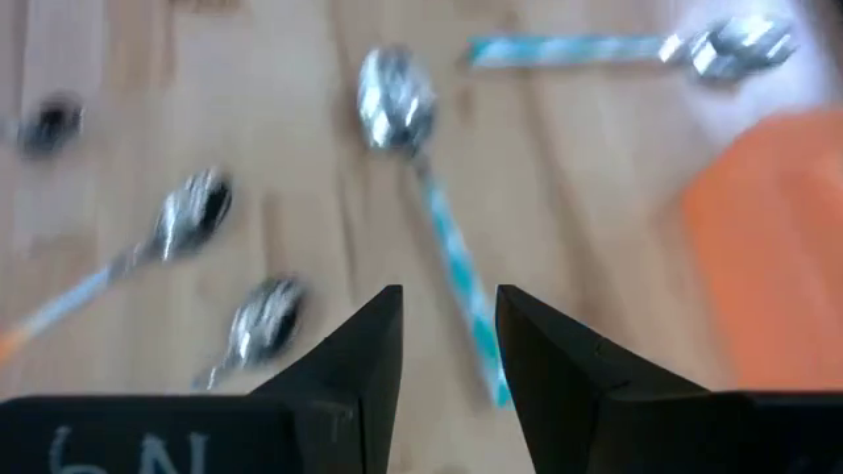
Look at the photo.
> fingertips to the spoon seen at x=397, y=99 under 300 millimetres?
[1] No
[2] Yes
2
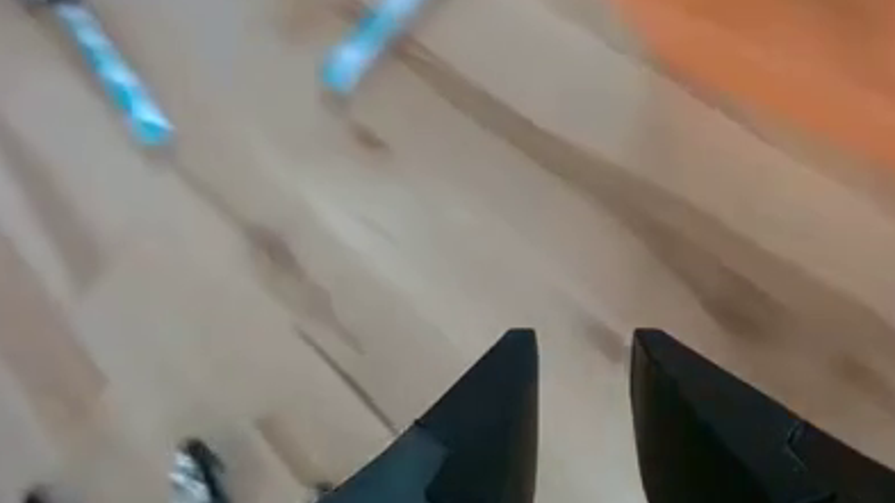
> fingertips to the orange tray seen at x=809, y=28 under 90 millimetres?
[1] Yes
[2] No
2
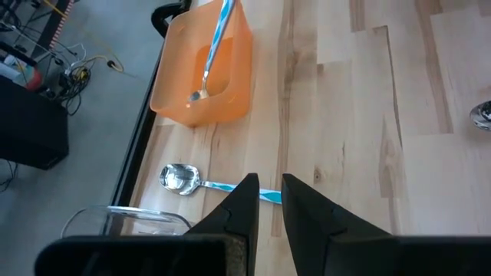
> fingertips to the orange bin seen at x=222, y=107 under 500 millimetres?
[1] Yes
[2] No
1
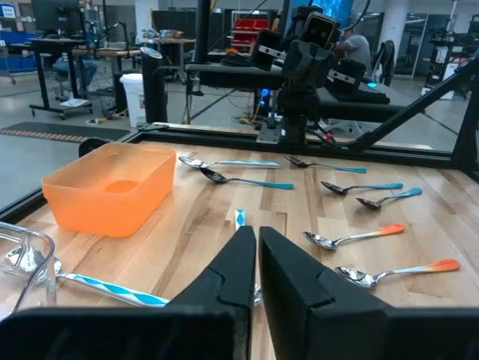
> fingertips to the spoon seen at x=445, y=265 under 160 millimetres?
[1] Yes
[2] No
2
